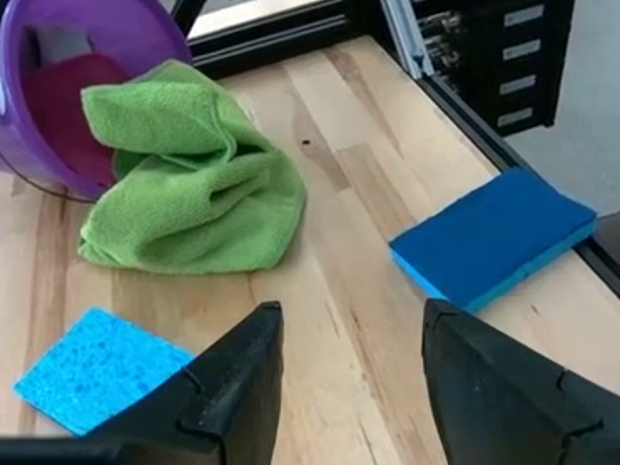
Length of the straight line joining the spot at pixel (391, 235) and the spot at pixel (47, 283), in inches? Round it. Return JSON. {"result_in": 9}
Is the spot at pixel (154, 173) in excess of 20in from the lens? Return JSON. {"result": false}
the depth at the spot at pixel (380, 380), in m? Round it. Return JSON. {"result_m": 0.28}
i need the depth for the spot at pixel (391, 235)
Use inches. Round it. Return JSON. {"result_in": 14}
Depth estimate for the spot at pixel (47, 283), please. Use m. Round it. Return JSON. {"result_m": 0.37}
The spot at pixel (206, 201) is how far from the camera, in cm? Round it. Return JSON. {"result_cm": 32}
